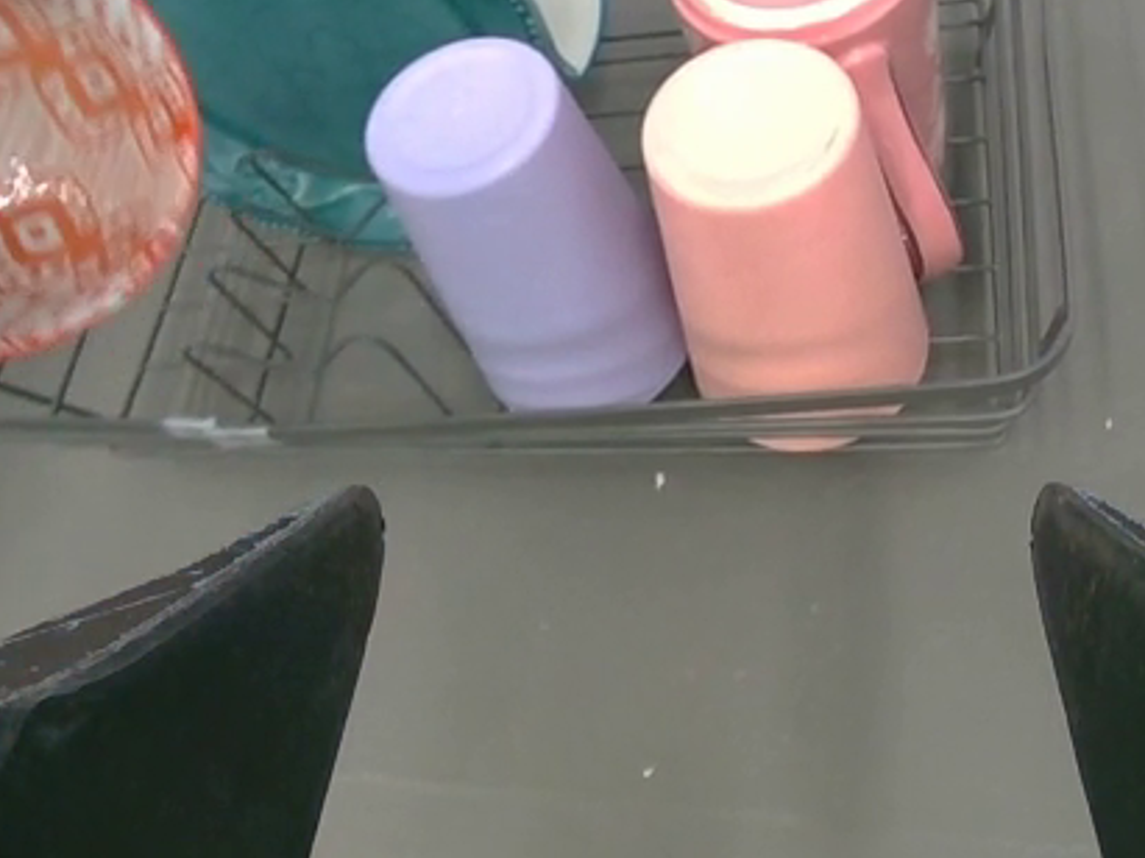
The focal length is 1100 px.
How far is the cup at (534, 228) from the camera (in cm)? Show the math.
Physical size ~ 7.0 cm
Edge pixels: (432, 281), (628, 181)
Size in pixels = sqrt((628 - 432)**2 + (281 - 181)**2) = 220 px
Depth = focal length * physical size / size in pixels = 1100 * 7.0 / 220 = 35.0 cm
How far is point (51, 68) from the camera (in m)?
0.311
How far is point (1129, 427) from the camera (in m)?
0.396
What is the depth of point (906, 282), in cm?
35.3
